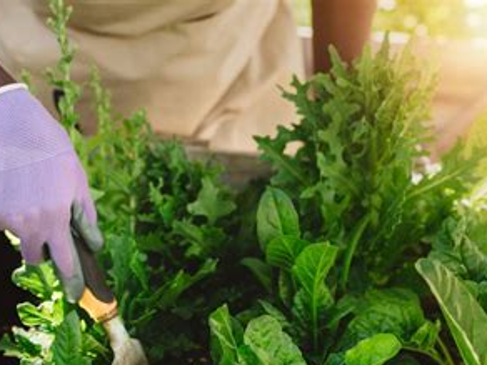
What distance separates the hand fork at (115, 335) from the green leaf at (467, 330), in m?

0.36 meters

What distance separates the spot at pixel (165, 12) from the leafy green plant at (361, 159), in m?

0.50 meters

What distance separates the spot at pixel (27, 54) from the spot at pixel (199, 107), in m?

0.26 meters

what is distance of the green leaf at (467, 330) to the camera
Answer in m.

1.40 meters

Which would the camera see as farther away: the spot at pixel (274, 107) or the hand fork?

the spot at pixel (274, 107)

